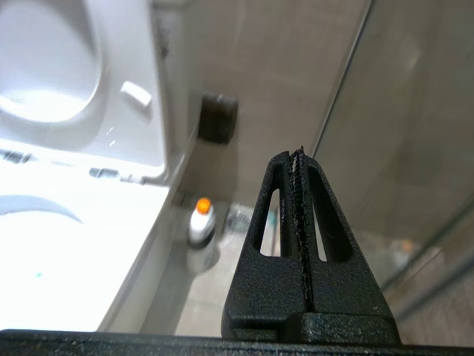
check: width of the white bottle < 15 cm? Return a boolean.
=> True
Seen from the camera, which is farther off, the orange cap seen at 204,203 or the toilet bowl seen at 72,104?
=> The orange cap.
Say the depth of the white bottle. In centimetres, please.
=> ~77.3 cm.
